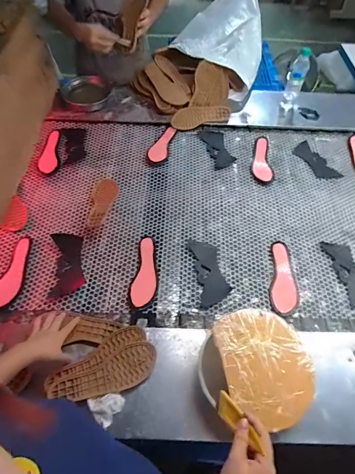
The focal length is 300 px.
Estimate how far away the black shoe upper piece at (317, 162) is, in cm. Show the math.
Endpoints: (299, 143), (337, 179)
True span: about 20.2 cm
Span in pixels = sqrt((337 - 299)^2 + (179 - 143)^2) = 52 px
Distance = focal length * true span / span in pixels = 300 * 20.2 / 52 = 116.5 cm
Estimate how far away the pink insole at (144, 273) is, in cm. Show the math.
Endpoints: (152, 238), (137, 308)
True span: about 20.9 cm
Span in pixels = sqrt((152 - 137)^2 + (308 - 238)^2) = 72 px
Distance = focal length * true span / span in pixels = 300 * 20.9 / 72 = 87.1 cm
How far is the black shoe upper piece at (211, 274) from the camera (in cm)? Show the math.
Endpoints: (190, 239), (206, 309)
True span: about 21.1 cm
Span in pixels = sqrt((206 - 190)^2 + (309 - 239)^2) = 72 px
Distance = focal length * true span / span in pixels = 300 * 21.1 / 72 = 87.9 cm
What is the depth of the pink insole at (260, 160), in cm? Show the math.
Endpoints: (258, 138), (266, 183)
True span: about 17.3 cm
Span in pixels = sqrt((266 - 258)^2 + (183 - 138)^2) = 46 px
Distance = focal length * true span / span in pixels = 300 * 17.3 / 46 = 112.8 cm
